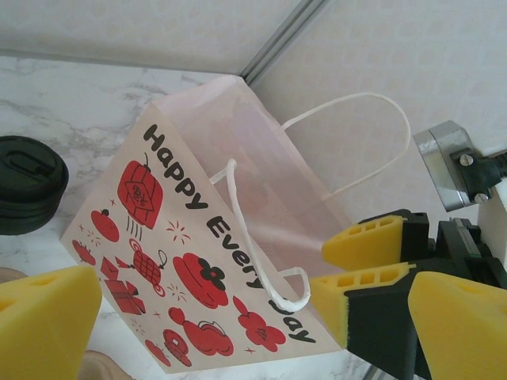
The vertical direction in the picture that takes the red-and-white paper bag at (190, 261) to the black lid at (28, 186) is up.
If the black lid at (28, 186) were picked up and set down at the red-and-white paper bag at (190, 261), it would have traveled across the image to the right.
